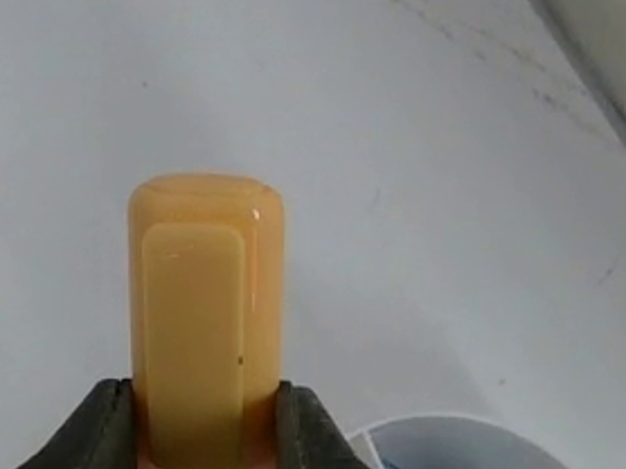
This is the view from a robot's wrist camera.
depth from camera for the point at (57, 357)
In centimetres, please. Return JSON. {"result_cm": 31.2}
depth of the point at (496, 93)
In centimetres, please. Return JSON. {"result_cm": 46.3}
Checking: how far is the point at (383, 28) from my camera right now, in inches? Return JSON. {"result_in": 17.5}
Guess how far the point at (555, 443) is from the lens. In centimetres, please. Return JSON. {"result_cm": 39.5}
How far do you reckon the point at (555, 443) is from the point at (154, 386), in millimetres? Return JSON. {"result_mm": 303}
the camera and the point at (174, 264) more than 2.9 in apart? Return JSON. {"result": true}
